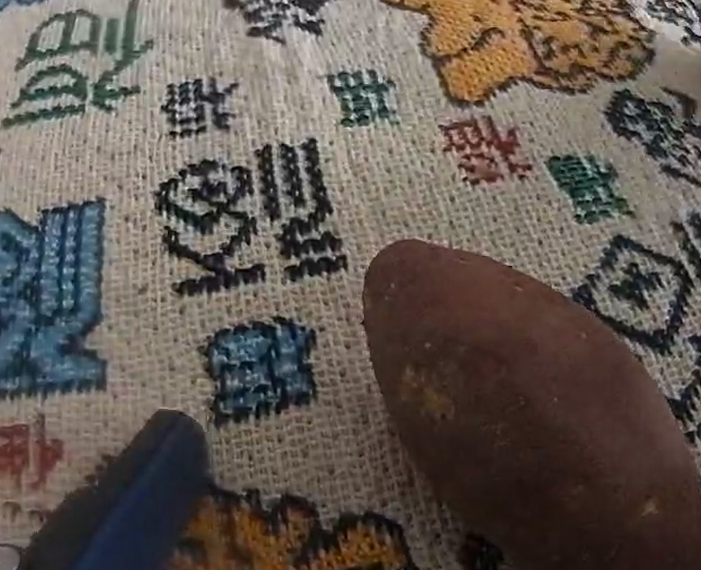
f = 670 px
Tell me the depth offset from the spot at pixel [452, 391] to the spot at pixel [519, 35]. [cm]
~9.3 centimetres
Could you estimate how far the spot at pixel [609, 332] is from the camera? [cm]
~10.2 centimetres
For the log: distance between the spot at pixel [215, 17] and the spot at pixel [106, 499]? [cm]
~15.2 centimetres
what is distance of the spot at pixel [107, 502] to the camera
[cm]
~8.7 centimetres
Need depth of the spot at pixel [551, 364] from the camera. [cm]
~9.3 centimetres
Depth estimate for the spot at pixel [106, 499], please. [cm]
~8.8 centimetres
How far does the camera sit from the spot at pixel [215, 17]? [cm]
~19.2 centimetres
